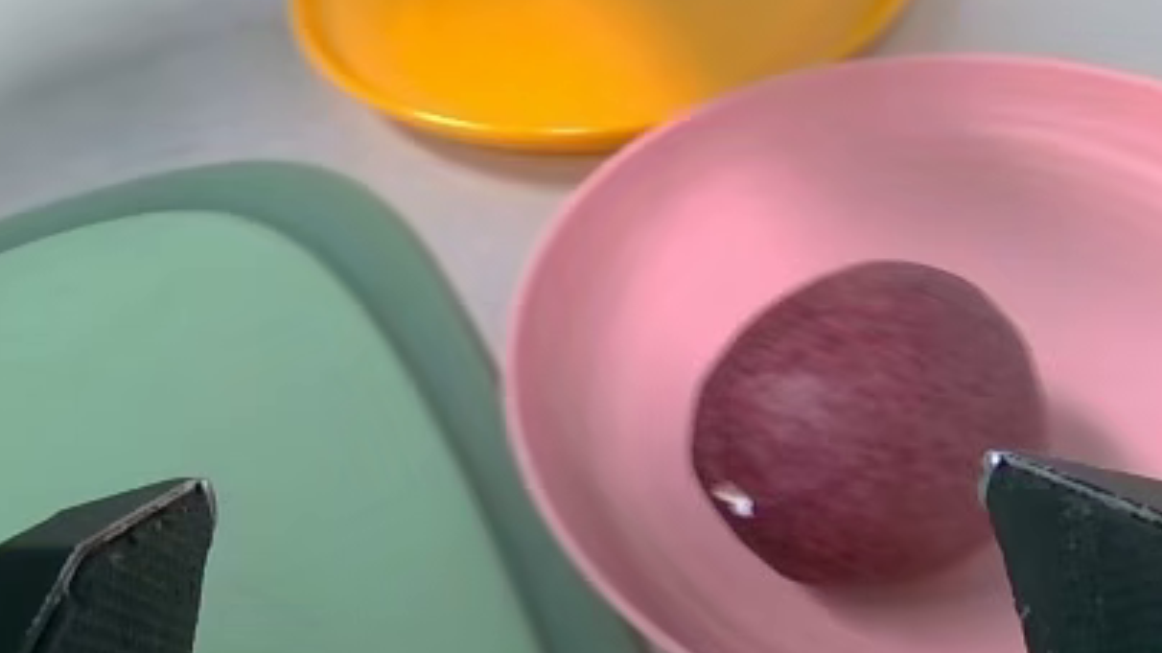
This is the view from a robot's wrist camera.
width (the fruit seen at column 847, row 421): 64 mm
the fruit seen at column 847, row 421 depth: 192 mm
